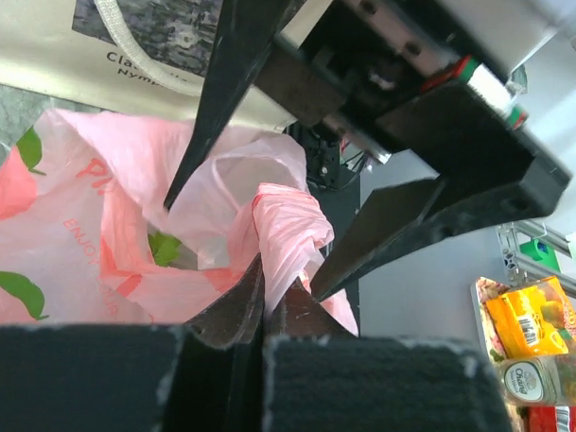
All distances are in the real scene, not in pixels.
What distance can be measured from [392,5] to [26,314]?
265mm

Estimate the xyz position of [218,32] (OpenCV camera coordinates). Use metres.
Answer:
(-0.024, -0.063, 0.126)

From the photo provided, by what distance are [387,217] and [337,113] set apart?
58 mm

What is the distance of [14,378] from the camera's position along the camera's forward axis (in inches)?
1.22

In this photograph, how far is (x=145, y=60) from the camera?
1.004 ft

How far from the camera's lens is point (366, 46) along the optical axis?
146 mm

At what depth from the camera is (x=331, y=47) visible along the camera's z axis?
153mm

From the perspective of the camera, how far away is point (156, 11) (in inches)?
12.70

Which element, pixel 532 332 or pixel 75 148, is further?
pixel 532 332

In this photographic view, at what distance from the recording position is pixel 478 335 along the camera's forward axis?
0.59 metres

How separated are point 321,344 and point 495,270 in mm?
771

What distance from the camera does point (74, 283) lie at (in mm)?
236

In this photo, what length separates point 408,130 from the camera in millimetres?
152

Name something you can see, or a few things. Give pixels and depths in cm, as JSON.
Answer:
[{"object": "bunched pink handle", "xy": [284, 229], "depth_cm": 11.3}]

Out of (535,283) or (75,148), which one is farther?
(535,283)

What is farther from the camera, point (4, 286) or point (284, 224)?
point (4, 286)

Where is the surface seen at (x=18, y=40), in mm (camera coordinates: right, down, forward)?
(-238, -156, 328)

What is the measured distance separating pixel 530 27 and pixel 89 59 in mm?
370
